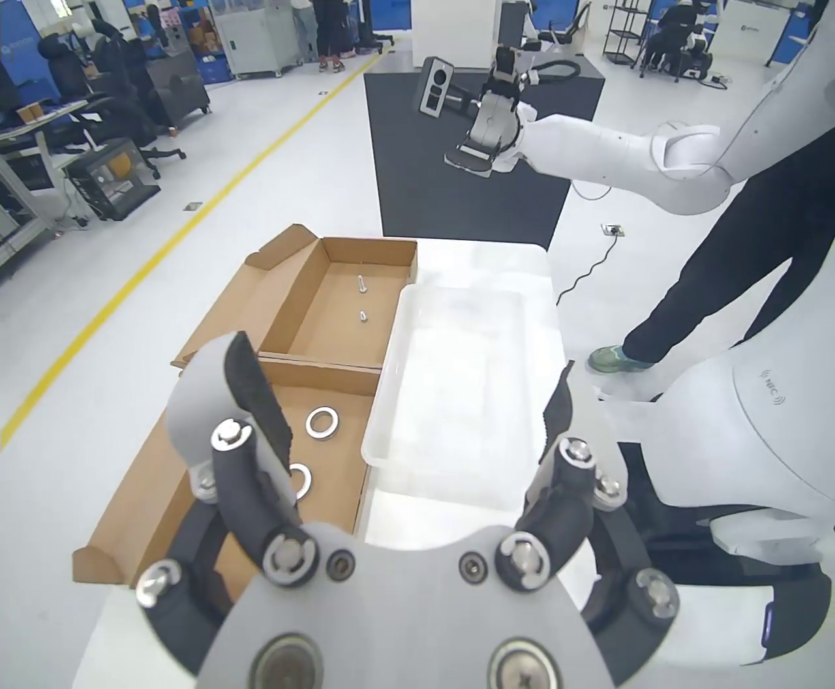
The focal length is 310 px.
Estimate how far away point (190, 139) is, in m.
3.18
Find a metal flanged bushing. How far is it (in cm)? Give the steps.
Location: (317, 412)
Edges: (305, 423), (338, 423)
Size in pixels = 338 - 305 = 33 px
Actual size: about 5.2 cm
Depth = focal length * actual size / size in pixels = 310 * 5.2 / 33 = 48.8 cm
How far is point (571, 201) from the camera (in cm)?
214.7
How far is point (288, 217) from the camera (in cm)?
216.3
